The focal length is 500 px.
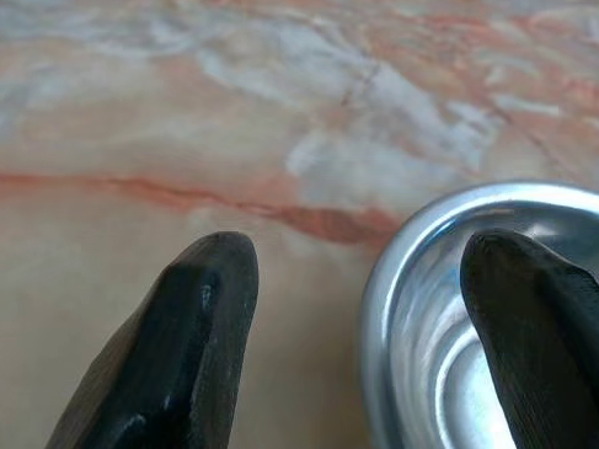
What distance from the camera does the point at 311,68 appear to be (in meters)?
0.251

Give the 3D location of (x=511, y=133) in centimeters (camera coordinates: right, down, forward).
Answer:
(10.3, -4.5, 23.6)

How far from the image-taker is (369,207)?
0.197m

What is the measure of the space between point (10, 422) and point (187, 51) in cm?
18.2

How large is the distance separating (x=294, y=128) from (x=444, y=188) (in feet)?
0.234

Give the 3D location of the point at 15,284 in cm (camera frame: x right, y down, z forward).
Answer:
(-9.2, 1.9, 16.3)

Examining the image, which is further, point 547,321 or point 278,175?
point 278,175

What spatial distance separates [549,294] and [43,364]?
0.139 meters

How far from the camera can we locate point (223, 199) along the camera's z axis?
19.3 centimetres

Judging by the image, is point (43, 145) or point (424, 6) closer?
point (43, 145)

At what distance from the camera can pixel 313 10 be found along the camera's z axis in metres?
0.287

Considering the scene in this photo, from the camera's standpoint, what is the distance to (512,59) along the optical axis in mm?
277

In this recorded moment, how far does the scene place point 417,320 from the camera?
14.3cm

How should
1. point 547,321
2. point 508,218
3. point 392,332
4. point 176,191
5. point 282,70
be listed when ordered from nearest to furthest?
point 547,321, point 392,332, point 508,218, point 176,191, point 282,70

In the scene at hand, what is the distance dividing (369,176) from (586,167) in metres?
0.108

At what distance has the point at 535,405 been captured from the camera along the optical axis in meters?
0.073

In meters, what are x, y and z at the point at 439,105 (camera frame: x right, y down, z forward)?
(0.070, -0.060, 0.244)

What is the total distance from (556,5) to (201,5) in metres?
0.239

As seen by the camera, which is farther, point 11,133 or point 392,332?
point 11,133

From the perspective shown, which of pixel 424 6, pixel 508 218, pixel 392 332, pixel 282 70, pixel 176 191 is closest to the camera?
pixel 392 332

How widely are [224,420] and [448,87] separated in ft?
0.732

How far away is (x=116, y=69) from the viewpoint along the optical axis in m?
0.236

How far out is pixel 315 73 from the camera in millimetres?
249
